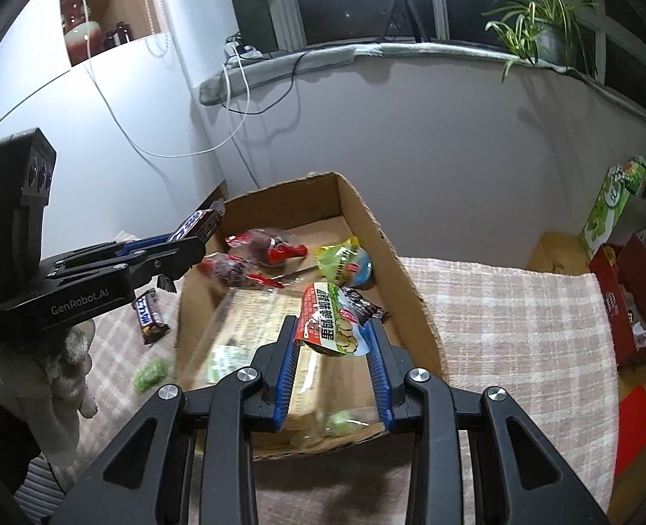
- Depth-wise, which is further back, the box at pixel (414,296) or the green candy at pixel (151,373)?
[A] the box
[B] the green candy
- [B]
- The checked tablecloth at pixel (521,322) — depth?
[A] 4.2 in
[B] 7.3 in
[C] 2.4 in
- [B]
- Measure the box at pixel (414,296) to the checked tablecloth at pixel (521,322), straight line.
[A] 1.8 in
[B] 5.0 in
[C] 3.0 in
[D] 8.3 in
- [B]
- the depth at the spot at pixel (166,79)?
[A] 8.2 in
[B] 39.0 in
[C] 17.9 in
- [C]
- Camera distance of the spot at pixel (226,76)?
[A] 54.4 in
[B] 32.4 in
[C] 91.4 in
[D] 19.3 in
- [D]
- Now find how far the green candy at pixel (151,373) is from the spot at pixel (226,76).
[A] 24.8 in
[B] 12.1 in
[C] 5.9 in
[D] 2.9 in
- [A]
